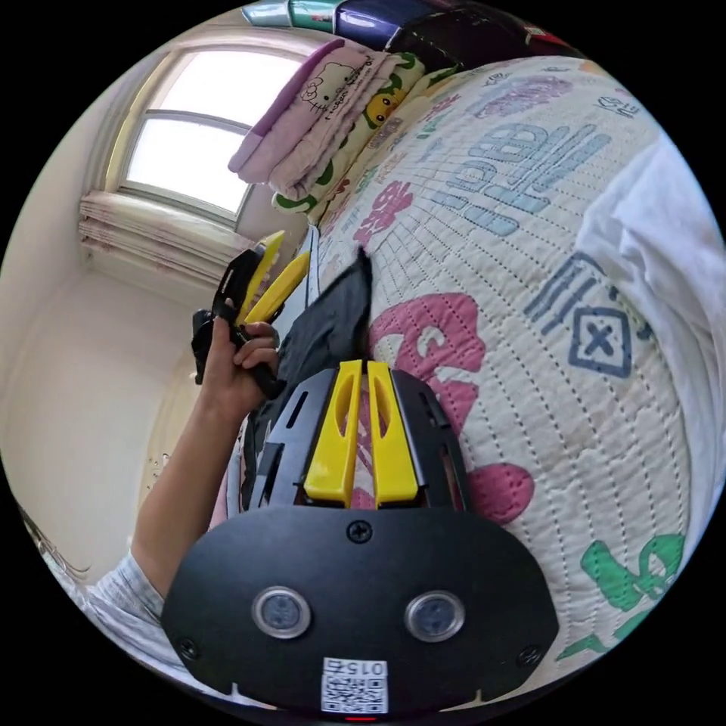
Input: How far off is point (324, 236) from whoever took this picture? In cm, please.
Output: 84.7 cm
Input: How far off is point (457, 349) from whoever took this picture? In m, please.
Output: 0.172 m
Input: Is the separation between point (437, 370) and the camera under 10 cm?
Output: No
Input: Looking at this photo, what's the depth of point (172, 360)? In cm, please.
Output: 196.4 cm
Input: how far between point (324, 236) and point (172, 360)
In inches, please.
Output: 96.8 in
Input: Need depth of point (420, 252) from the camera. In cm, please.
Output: 24.9 cm
